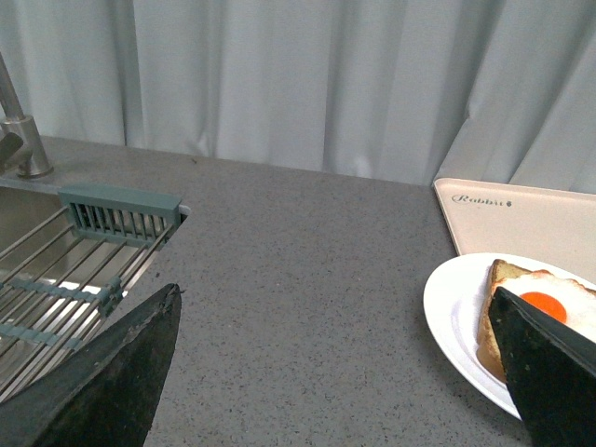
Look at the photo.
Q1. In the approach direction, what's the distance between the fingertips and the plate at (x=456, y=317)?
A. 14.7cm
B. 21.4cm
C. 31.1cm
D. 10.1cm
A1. B

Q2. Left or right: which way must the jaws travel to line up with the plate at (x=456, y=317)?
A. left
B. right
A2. B

